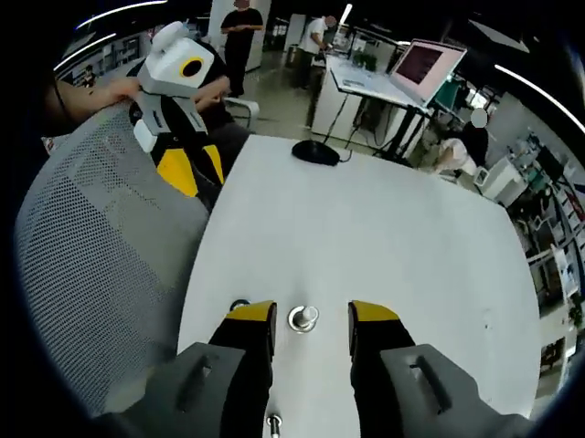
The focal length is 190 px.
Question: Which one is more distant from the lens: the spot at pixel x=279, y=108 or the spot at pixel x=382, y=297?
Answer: That's the spot at pixel x=279, y=108.

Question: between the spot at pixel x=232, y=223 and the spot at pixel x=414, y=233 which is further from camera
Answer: The spot at pixel x=414, y=233 is further away.

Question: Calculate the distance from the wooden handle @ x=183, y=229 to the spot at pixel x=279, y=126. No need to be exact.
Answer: This photo doesn't show any wooden handle.

